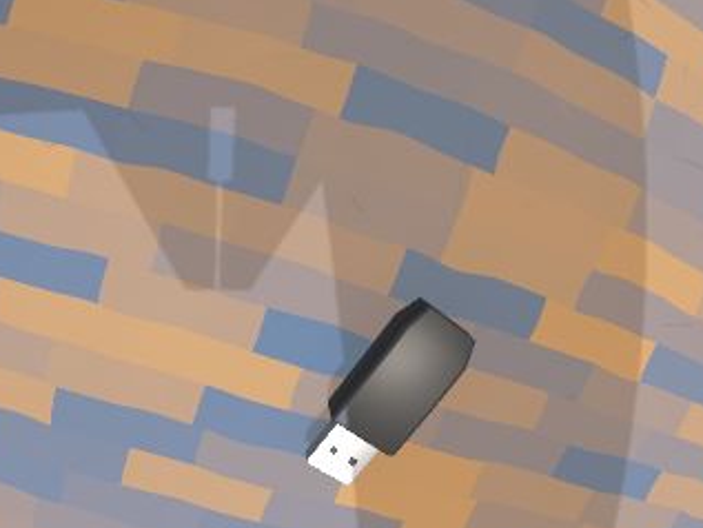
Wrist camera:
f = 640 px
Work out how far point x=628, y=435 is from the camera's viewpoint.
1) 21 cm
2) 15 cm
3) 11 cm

2

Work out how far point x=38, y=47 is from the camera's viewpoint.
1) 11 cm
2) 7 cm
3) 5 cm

1

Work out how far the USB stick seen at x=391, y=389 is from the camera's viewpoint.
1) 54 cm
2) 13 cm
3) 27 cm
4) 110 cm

2

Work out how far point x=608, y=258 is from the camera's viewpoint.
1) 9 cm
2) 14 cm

2

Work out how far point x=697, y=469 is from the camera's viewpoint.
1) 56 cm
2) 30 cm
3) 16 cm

3

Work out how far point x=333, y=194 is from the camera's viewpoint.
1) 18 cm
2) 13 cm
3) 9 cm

2

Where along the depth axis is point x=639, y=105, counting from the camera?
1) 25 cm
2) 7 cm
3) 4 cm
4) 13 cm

4

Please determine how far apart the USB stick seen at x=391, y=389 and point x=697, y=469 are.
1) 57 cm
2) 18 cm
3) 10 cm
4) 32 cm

3

